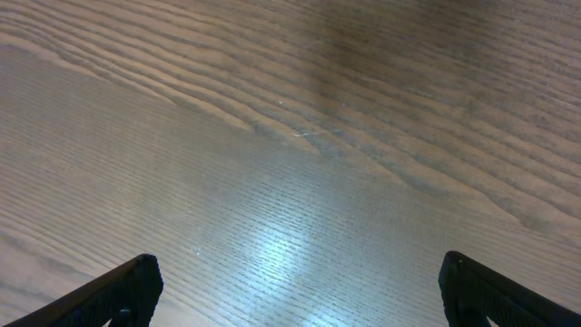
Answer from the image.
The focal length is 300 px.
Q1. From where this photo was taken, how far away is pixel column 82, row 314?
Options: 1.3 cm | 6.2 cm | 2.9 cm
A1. 6.2 cm

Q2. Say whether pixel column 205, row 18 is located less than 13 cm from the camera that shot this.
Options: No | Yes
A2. No

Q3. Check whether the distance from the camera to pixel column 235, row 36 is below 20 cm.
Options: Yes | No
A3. No

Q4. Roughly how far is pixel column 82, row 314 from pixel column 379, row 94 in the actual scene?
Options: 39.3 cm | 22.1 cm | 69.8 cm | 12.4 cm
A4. 22.1 cm

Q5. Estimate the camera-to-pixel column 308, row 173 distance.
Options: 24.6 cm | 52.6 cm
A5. 24.6 cm

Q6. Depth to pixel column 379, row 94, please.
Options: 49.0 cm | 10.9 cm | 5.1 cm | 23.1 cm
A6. 23.1 cm

